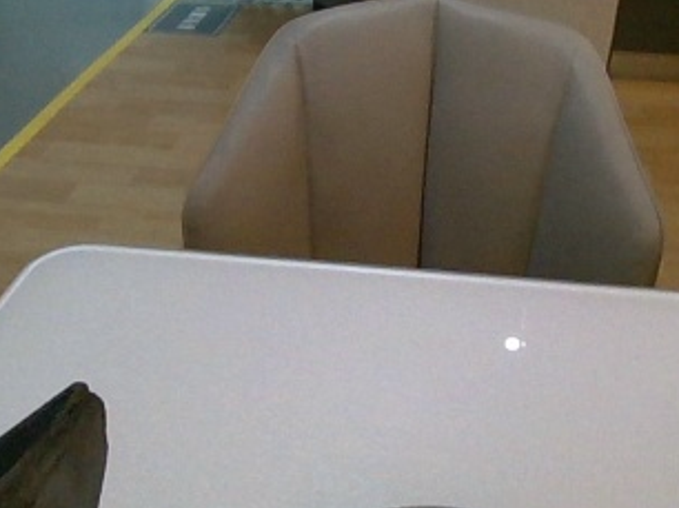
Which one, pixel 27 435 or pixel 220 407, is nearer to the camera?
pixel 27 435

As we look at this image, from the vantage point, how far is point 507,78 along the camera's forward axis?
880mm

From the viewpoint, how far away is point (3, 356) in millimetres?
687

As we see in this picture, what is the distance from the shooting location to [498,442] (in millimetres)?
595

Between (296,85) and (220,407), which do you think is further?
(296,85)

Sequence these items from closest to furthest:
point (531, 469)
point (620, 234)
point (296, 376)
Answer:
point (531, 469) → point (296, 376) → point (620, 234)

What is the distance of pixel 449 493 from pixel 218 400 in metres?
0.18

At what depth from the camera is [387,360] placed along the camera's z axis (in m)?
0.68

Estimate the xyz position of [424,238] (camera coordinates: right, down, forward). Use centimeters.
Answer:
(9.2, -1.7, 94.6)

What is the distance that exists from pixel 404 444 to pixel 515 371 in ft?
0.40

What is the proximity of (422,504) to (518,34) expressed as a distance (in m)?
0.52

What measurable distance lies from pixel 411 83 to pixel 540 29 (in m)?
0.14

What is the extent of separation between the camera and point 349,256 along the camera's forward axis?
37.49 inches

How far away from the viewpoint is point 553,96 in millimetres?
868

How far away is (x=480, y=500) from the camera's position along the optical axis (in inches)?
21.60

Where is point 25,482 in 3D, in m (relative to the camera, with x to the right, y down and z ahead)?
(-0.029, 0.021, 0.082)

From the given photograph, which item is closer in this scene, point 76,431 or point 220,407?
point 76,431

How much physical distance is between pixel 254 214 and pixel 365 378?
28.1 centimetres

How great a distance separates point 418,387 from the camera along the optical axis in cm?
65.0

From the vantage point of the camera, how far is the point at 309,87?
89.9 cm

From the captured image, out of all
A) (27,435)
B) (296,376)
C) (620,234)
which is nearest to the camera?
(27,435)

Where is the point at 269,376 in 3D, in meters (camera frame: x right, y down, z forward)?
(-0.051, 0.090, 0.663)

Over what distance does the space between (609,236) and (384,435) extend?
1.179 ft
